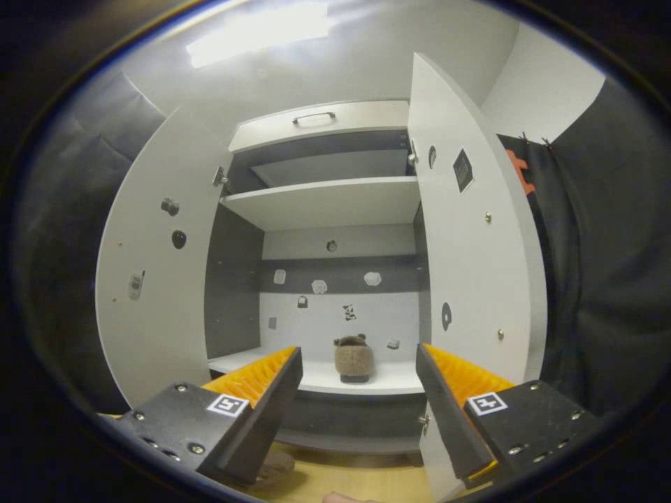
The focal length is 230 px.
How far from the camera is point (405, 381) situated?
347 mm

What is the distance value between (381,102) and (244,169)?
45.7 centimetres

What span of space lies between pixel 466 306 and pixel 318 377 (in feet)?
1.154

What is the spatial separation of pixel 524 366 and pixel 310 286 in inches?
24.50

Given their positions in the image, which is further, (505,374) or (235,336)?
(235,336)

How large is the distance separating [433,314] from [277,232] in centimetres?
59.5

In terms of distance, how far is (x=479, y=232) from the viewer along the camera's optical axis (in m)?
0.158

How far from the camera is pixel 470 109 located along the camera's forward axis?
134 mm

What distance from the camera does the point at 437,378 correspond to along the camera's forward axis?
0.091 m

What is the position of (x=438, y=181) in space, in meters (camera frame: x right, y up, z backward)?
(0.135, 0.107, -0.262)

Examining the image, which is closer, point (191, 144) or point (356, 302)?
point (191, 144)

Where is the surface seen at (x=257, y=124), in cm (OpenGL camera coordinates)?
(-24.7, 43.6, -54.8)

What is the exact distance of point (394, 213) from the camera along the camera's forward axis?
1.922ft

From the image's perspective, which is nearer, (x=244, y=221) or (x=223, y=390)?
(x=223, y=390)

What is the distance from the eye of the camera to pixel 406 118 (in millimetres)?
448

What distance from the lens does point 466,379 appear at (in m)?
0.082

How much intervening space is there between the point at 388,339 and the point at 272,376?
54.8 centimetres

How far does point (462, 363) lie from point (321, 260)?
60.3 centimetres

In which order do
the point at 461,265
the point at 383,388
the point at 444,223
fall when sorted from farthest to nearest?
the point at 383,388 > the point at 444,223 > the point at 461,265

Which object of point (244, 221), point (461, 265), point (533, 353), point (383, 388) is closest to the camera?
point (533, 353)

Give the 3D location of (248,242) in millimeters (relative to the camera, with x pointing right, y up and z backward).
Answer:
(-269, 34, -655)

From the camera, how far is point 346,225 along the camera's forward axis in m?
0.693

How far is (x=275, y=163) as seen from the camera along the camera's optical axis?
2.006ft
